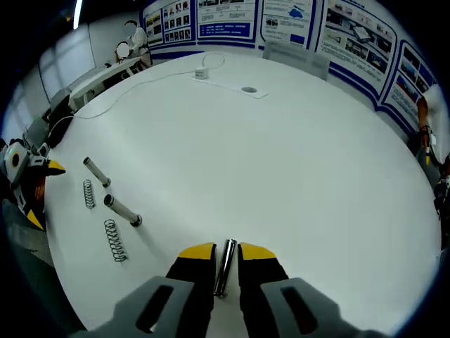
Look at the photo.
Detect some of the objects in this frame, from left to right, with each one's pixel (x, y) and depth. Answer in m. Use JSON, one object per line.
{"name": "metal spring", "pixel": [119, 253], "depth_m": 0.122}
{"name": "white plug adapter", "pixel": [201, 72], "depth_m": 0.366}
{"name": "gray chair", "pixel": [315, 64], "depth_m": 0.601}

